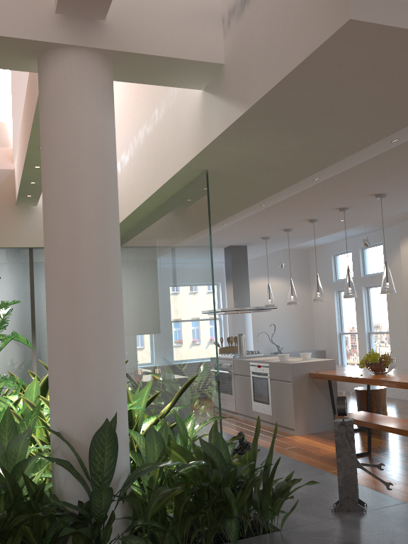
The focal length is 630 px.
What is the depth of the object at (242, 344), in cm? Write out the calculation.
Edge pixels: (240, 333), (242, 358)
True size ≈ 36.4 cm
Size in pixels = sqrt((242 - 240)^2 + (358 - 333)^2) = 25 px
Distance from the camera = focal length * true size / size in pixels = 630 * 36.4 / 25 = 917.3 cm
